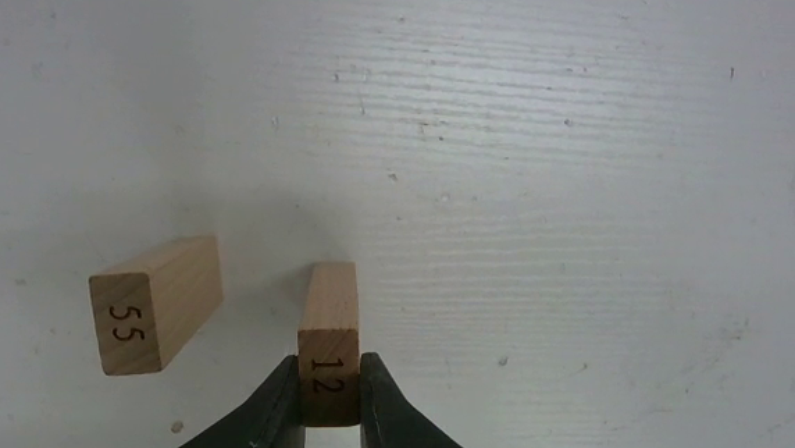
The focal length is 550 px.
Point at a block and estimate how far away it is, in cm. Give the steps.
Position in the image: (330, 324)
Endpoints: (298, 345), (359, 345)
Span in the image = 359 − 298 = 61 px
Actual span ≈ 1.4 cm
Distance from the camera = focal length × actual span ÷ span in the image = 550 × 1.4 ÷ 61 = 12.6 cm
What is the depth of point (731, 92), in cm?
19.2
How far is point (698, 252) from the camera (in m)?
0.204
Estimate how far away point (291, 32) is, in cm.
18.4
